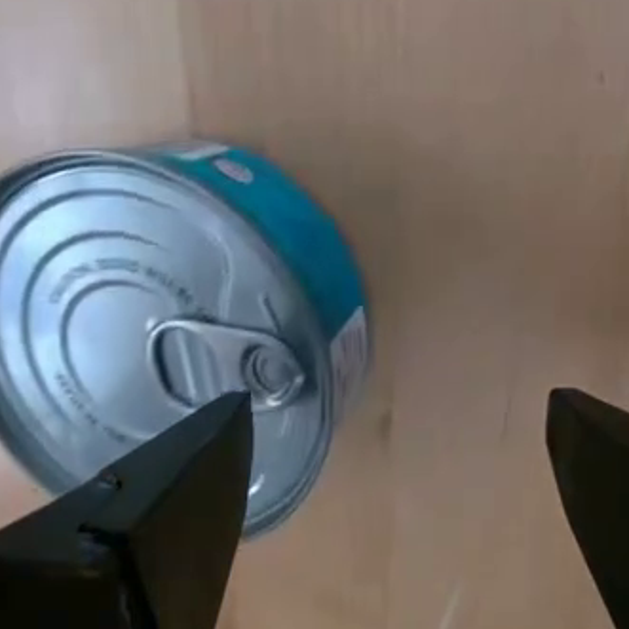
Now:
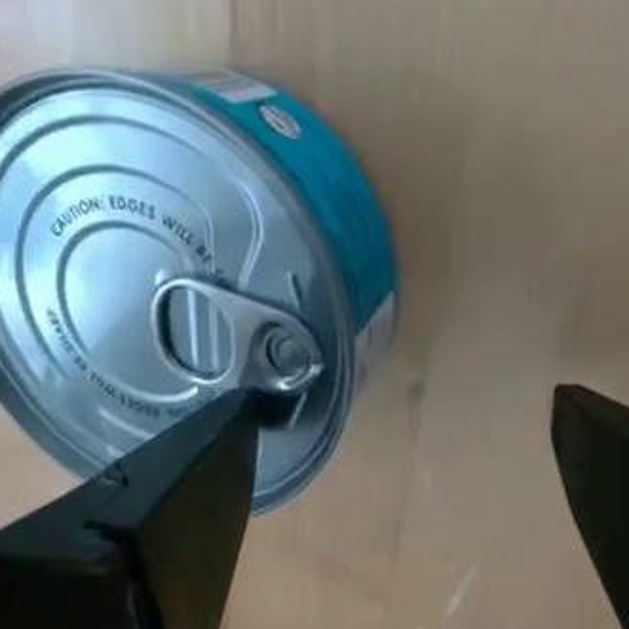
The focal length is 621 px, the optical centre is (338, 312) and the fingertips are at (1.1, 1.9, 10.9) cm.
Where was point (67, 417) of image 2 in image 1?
[80, 468]
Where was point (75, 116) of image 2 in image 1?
[63, 193]
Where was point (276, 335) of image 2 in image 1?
[259, 356]
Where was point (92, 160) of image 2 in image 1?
[81, 229]
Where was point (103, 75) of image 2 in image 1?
[85, 158]
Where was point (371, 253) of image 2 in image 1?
[333, 273]
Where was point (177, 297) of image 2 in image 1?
[168, 339]
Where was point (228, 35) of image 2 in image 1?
[188, 114]
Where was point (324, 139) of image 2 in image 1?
[276, 183]
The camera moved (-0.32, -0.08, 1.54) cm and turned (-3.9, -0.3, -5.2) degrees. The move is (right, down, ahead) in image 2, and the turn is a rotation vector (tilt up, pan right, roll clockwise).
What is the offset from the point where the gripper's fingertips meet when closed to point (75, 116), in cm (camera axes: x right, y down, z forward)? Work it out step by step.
In image 1: (63, 193)
Lens distortion: small
Corrected for the turn = (63, 193) rotated by (3.9, 0.3, 5.2) degrees = (76, 124)
Shift in y = 124 - 116 = 8 px, too small to triangulate
Estimated depth ≈ 9.7 cm
Right of the camera = (x - centre x) * depth / focal length = (75 - 338) * 9.7 / 621 = -4.1 cm
Down from the camera = (y - centre y) * depth / focal length = (116 - 312) * 9.7 / 621 = -3.1 cm
Offset = (right, down, depth) - fingertips = (-4.1, -3.1, 9.7) - (1.1, 1.9, 10.9) = (-5.2, -5.0, -1.2) cm
Would closing now pinch that exact spot? no
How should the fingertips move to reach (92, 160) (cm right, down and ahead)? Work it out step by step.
In image 1: (81, 229)
Lens distortion: small
Corrected for the turn = (81, 229) rotated by (3.9, 0.3, 5.2) degrees = (92, 163)
Shift in y = 163 - 160 = 3 px, too small to triangulate
Estimated depth ≈ 9.9 cm
Right of the camera = (x - centre x) * depth / focal length = (92 - 338) * 9.9 / 621 = -3.9 cm
Down from the camera = (y - centre y) * depth / focal length = (160 - 312) * 9.9 / 621 = -2.4 cm
Offset = (right, down, depth) - fingertips = (-3.9, -2.4, 9.9) - (1.1, 1.9, 10.9) = (-5.0, -4.3, -1.0) cm
Would closing now pinch that exact spot? no
